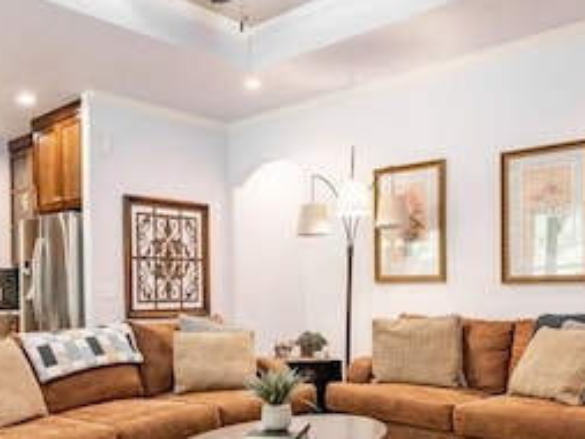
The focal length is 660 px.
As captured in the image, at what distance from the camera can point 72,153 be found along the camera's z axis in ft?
17.5

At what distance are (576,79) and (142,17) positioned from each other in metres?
2.76

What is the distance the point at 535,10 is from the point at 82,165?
3.35 m

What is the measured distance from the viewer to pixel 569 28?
4.45 meters

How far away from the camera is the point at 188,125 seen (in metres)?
6.02

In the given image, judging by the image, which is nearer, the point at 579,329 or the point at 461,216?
the point at 579,329

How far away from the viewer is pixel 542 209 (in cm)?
450

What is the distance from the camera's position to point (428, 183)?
199 inches

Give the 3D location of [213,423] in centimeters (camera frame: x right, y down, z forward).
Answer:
(-44, 115, 354)

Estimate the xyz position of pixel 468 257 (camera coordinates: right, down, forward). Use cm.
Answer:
(124, 30, 480)

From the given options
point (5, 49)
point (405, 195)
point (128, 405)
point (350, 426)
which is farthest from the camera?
point (405, 195)

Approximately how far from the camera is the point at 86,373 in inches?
147

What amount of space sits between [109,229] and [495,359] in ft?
10.0

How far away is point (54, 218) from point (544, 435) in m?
3.96

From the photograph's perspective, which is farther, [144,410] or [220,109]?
[220,109]

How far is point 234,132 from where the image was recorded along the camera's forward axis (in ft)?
20.8

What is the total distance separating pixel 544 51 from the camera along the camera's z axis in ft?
15.1

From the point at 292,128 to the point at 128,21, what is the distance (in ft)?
6.91

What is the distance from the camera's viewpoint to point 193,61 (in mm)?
4675

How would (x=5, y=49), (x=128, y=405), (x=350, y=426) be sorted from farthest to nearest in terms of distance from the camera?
(x=5, y=49), (x=128, y=405), (x=350, y=426)

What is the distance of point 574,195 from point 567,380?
4.43 ft

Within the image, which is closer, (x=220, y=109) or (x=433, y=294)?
(x=433, y=294)

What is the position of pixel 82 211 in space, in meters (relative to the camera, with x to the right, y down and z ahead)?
(-1.69, -0.05, 5.16)
